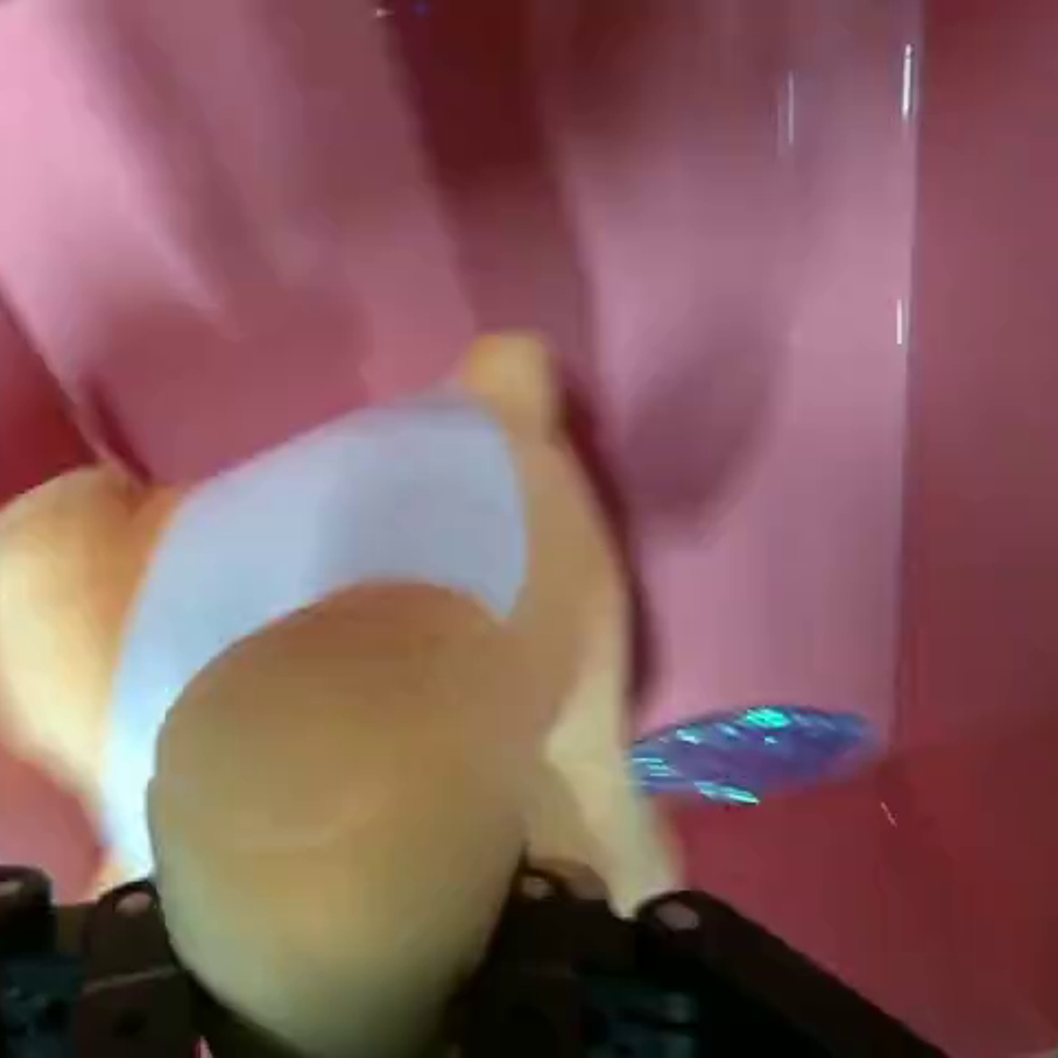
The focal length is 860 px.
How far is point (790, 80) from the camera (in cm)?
18.7
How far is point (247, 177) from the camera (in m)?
0.196
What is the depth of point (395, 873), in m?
0.097
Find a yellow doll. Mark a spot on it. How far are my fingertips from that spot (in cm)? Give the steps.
Where the fingertips would meet: at (423, 818), depth ≈ 15.6 cm
Yellow doll: at (320, 673), depth ≈ 10.9 cm
Ahead = object depth − fingertip depth = 10.9 − 15.6 = -4.7 cm
Right of the fingertips ≈ -1.1 cm
Down from the fingertips ≈ -3.4 cm
Total distance = √(ahead² + right² + down²) = √((-4.7)² + (-1.1)² + (-3.4)²) = 5.9 cm
